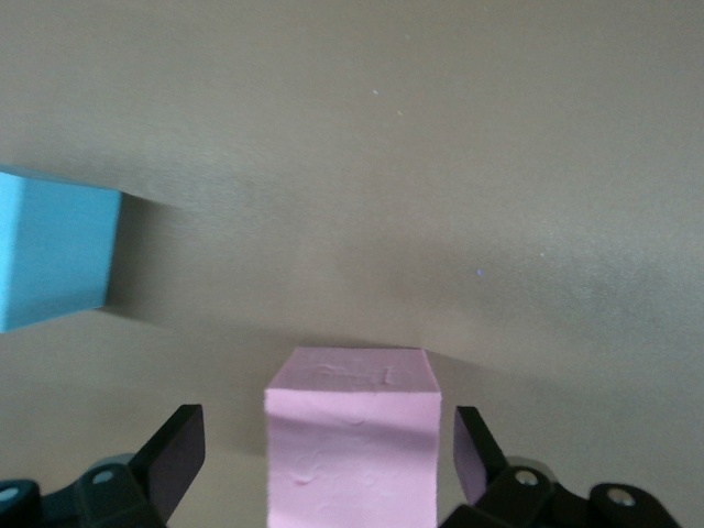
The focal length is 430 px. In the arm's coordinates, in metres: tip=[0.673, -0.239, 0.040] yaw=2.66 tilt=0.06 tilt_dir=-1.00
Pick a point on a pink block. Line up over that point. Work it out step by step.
Pink block: at (352, 439)
Going straight down, the gripper lands at: (328, 429)
Gap right in the image ≈ 0.010 m
Gap up in the image ≈ 0.003 m
Image right, in the arm's axes = (cos(yaw), sin(yaw)) = (cos(2.66), sin(2.66)) = (-0.886, 0.463)
Image up, in the arm's axes = (-sin(yaw), cos(yaw)) = (-0.463, -0.886)
Move = gap right × image right + gap up × image up = 0.010 × (-0.886, 0.463) + 0.003 × (-0.463, -0.886) = (-0.010, 0.002) m
New position = tip + move = (0.673, -0.239) + (-0.010, 0.002) = (0.663, -0.237) m
Distance to move = √((-0.010)² + 0.002²) = 0.010 m
Lined up before the move (within 0.02 m)? 0.010 < 0.02, so yes
